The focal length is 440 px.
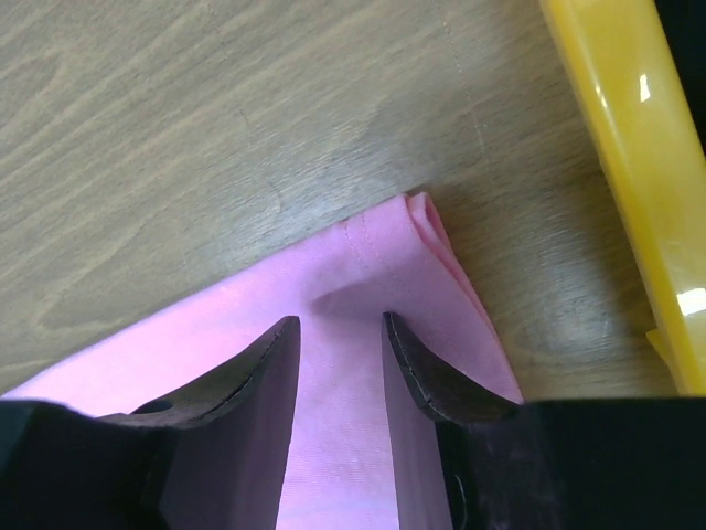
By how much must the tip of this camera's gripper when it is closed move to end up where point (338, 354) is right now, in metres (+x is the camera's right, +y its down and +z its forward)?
(-0.001, 0.013, 0.012)

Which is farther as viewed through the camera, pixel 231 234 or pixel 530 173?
pixel 231 234

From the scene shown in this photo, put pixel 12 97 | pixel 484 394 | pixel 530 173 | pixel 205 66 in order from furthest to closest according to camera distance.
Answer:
pixel 12 97 → pixel 205 66 → pixel 530 173 → pixel 484 394

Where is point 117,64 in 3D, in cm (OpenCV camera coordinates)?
(-9.1, -7.8, 16.5)

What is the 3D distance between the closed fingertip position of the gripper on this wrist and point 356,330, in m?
0.009

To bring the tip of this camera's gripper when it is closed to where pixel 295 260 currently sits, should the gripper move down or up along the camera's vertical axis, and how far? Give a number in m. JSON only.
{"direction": "up", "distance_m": 0.022}

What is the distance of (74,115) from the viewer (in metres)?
0.178

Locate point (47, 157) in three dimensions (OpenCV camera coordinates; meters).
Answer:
(-0.135, -0.048, 0.189)

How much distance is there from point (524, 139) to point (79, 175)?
0.177 meters

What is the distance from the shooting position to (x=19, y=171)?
0.196 metres

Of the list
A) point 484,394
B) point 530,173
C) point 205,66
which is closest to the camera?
point 484,394

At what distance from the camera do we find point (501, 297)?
0.461ft

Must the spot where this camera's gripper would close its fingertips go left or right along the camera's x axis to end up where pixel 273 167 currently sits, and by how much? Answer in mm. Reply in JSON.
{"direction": "left", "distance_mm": 24}

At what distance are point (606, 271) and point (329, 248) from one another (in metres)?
0.086

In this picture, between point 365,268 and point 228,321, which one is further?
point 228,321

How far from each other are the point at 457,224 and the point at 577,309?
4.5 cm

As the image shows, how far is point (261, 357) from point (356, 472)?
0.309ft

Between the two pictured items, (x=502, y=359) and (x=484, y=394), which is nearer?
(x=484, y=394)

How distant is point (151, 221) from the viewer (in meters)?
0.179

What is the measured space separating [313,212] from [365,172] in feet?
0.078

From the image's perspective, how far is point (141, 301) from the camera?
0.629 feet

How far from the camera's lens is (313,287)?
6.09 inches

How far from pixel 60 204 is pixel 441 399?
0.639ft

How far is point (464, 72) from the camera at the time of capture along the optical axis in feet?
0.418

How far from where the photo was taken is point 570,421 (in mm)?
33

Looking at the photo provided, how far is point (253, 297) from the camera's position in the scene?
16.5 cm

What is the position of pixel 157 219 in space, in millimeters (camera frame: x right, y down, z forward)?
(-81, -20, 178)
